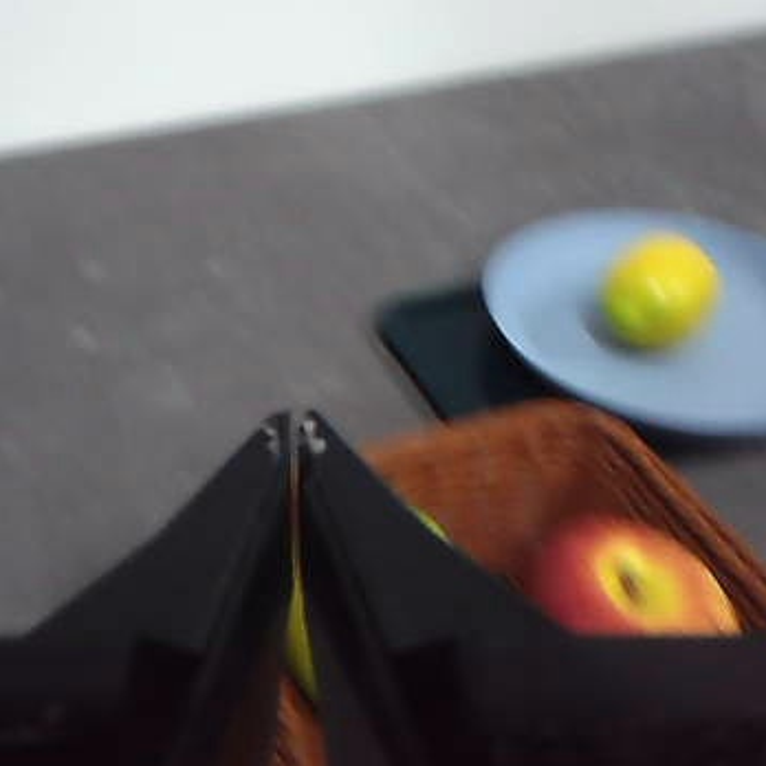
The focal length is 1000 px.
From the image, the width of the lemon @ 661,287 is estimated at 6.5 cm.
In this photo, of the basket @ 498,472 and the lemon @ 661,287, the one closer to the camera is the basket.
